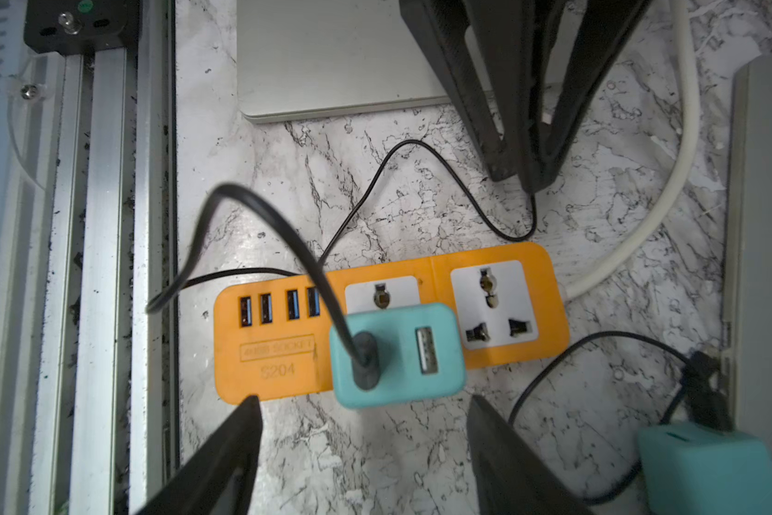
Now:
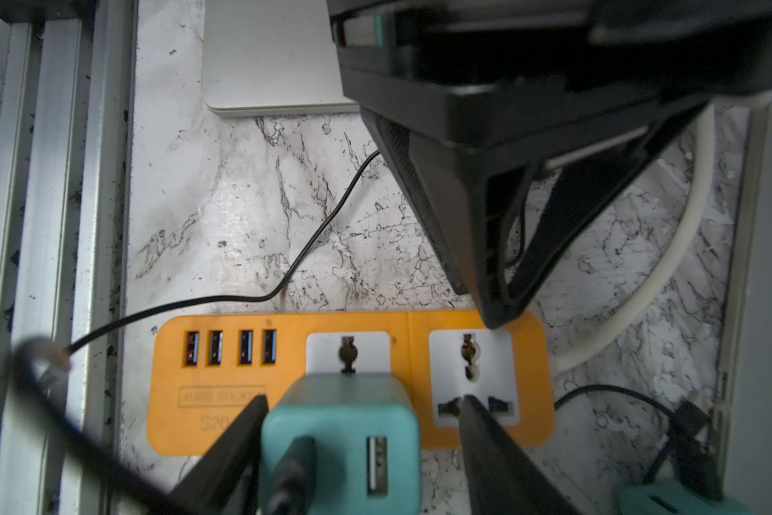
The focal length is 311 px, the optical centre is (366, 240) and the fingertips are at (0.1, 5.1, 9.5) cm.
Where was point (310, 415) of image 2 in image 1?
[366, 317]
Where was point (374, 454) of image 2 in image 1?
[421, 342]
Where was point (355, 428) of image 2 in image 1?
[405, 322]
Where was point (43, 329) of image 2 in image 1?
[107, 318]
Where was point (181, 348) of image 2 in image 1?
[236, 312]
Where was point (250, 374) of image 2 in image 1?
[299, 326]
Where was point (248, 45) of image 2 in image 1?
[276, 59]
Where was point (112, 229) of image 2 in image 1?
[160, 229]
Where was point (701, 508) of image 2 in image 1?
[712, 438]
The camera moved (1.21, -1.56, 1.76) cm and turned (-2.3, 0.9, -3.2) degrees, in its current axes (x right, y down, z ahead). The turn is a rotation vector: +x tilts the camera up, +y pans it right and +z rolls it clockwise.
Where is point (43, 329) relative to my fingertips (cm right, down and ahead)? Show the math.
In image 1: (107, 318)
Lens distortion: small
With the camera's turn undone = (107, 318) rotated by (2.3, -0.9, 3.2) degrees = (97, 291)
Parallax in x = 97 − 43 = 54 px
Pixels from centre = 97 − 366 = -269 px
Depth = (focal length × move right − pixels from centre × move ahead) / parallax = (311 × 1.21 − (-269) × 1.76) / 54 = (376.31 − (-473.44)) / 54 = 849.75 / 54 = 15.7 cm
Right of the camera ≈ -16.3 cm
Down from the camera ≈ 4.2 cm
From the fingertips = (right, down, depth) − fingertips = (-16.3, 4.2, 15.7) − (0.1, 5.1, 9.5) = (-16.4, -0.9, 6.2) cm
Between the fingers? no
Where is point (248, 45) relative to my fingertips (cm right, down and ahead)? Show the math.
In image 1: (276, 59)
Lens distortion: small
With the camera's turn undone = (276, 59) rotated by (2.3, -0.9, 3.2) degrees = (279, 36)
Parallax in x = 279 − 248 = 31 px
Pixels from centre = 279 − 366 = -87 px
Depth = (focal length × move right − pixels from centre × move ahead) / parallax = (311 × 1.21 − (-87) × 1.76) / 31 = (376.31 − (-153.12)) / 31 = 529.43 / 31 = 17.1 cm
Right of the camera ≈ -6.5 cm
Down from the camera ≈ -10.0 cm
From the fingertips = (right, down, depth) − fingertips = (-6.5, -10.0, 17.1) − (0.1, 5.1, 9.5) = (-6.6, -15.1, 7.6) cm
Between the fingers? no
